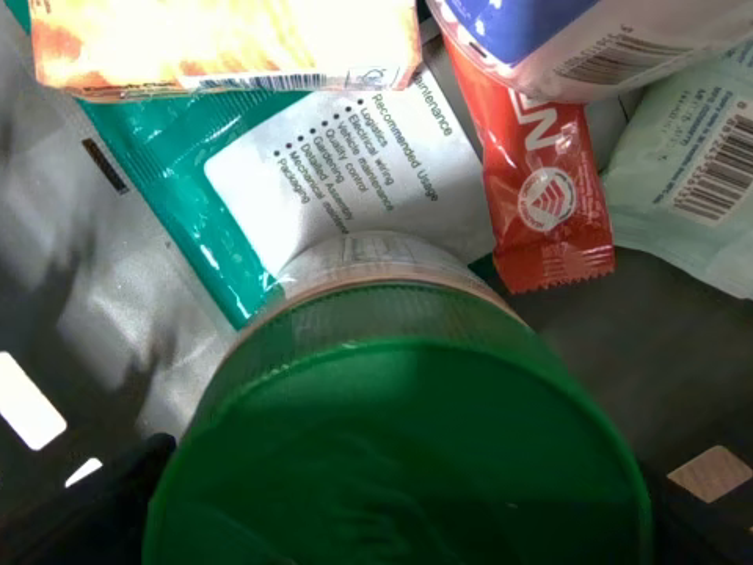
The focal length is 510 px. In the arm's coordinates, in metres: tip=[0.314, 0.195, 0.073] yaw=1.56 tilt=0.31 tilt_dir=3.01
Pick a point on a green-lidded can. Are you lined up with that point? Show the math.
Green-lidded can: pixel (400, 440)
Where the gripper would land: (365, 462)
Error right in the picture ≈ 0.003 m
Error up in the picture ≈ 0.019 m
Picture right, in the arm's axes = (cos(yaw), sin(yaw)) = (cos(1.56), sin(1.56)) = (0.011, 1.000)
Picture up, in the arm's axes = (-sin(yaw), cos(yaw)) = (-1.000, 0.011)
Move = error right × picture right + error up × picture up = 0.003 × (0.011, 1.000) + 0.019 × (-1.000, 0.011) = (-0.019, 0.003) m
Target = tip + move = (0.314, 0.195) + (-0.019, 0.003) = (0.295, 0.198) m
Distance to move = √((-0.019)² + 0.003²) = 0.019 m
Lined up (within 0.02 m)? 0.019 < 0.02, so yes
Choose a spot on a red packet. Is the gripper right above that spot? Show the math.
Red packet: pixel (540, 170)
Where the gripper would land: (365, 462)
Error right in the picture ≈ 0.040 m
Error up in the picture ≈ 0.056 m
Picture right, in the arm's axes = (cos(yaw), sin(yaw)) = (cos(1.56), sin(1.56)) = (0.011, 1.000)
Picture up, in the arm's axes = (-sin(yaw), cos(yaw)) = (-1.000, 0.011)
Move = error right × picture right + error up × picture up = 0.040 × (0.011, 1.000) + 0.056 × (-1.000, 0.011) = (-0.056, 0.041) m
Target = tip + move = (0.314, 0.195) + (-0.056, 0.041) = (0.258, 0.236) m
Distance to move = √((-0.056)² + 0.041²) = 0.069 m
Lined up (within 0.02 m)? 0.069 ≥ 0.02, so no
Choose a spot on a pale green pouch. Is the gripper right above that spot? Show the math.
Pale green pouch: pixel (738, 173)
Where the gripper would land: (365, 462)
Error right in the picture ≈ 0.089 m
Error up in the picture ≈ 0.057 m
Picture right, in the arm's axes = (cos(yaw), sin(yaw)) = (cos(1.56), sin(1.56)) = (0.011, 1.000)
Picture up, in the arm's axes = (-sin(yaw), cos(yaw)) = (-1.000, 0.011)
Move = error right × picture right + error up × picture up = 0.089 × (0.011, 1.000) + 0.057 × (-1.000, 0.011) = (-0.056, 0.090) m
Target = tip + move = (0.314, 0.195) + (-0.056, 0.090) = (0.258, 0.285) m
Distance to move = √((-0.056)² + 0.090²) = 0.106 m
Lined up (within 0.02 m)? 0.106 ≥ 0.02, so no
